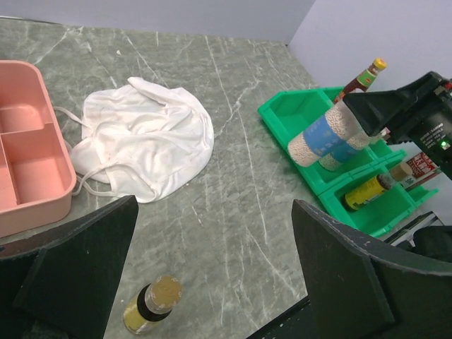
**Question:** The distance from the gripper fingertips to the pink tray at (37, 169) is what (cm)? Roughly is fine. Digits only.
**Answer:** 37

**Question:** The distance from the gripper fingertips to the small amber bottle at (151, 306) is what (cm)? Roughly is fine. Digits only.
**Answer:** 15

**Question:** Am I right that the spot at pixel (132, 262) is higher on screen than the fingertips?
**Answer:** no

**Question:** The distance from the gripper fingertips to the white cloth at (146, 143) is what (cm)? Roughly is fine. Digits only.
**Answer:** 35

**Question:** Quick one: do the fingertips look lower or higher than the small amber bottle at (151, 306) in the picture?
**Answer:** higher

